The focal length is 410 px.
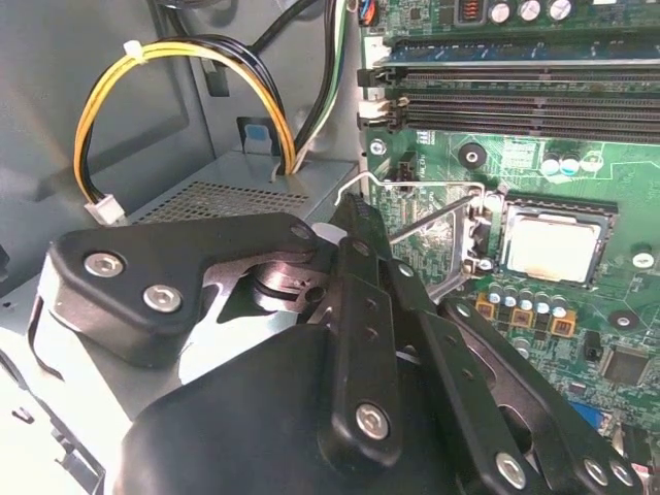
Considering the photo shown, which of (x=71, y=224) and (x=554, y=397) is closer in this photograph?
(x=554, y=397)

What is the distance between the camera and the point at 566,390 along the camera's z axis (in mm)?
228

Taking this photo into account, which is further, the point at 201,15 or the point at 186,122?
the point at 186,122

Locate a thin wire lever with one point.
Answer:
(432, 184)

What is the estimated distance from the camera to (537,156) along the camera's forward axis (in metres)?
0.166

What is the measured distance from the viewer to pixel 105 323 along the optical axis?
0.069 m

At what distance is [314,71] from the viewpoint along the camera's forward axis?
200 mm

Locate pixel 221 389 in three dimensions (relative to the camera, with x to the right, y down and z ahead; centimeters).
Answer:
(-1.8, 2.4, 6.7)

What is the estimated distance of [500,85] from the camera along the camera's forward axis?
0.509ft

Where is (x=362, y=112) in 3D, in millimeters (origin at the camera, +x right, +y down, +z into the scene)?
(14, -54, 169)

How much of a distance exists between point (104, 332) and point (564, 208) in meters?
0.172

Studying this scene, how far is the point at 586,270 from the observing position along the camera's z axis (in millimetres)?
177

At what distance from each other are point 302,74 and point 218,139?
0.245ft

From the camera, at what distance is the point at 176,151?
23.3 centimetres

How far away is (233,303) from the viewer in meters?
0.107

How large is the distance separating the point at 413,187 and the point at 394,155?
0.018 metres

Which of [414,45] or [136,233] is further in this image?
[414,45]

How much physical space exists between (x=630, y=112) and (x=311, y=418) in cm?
14.8
